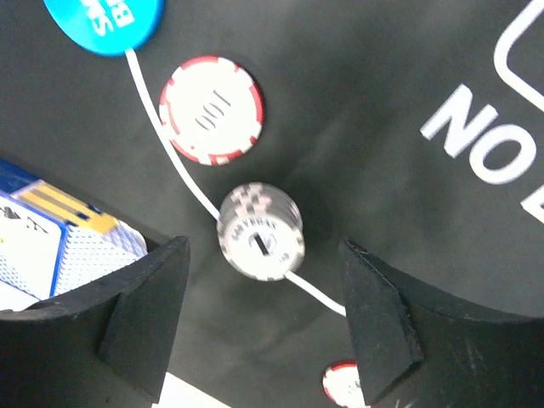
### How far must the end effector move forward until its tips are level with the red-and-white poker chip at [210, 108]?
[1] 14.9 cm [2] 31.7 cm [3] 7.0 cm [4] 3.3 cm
[4] 3.3 cm

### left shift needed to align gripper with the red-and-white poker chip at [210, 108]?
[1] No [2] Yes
[2] Yes

